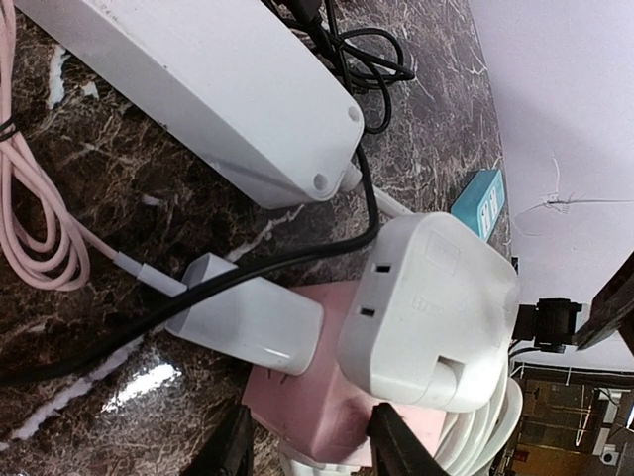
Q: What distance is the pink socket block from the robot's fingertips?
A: approximately 5 millimetres
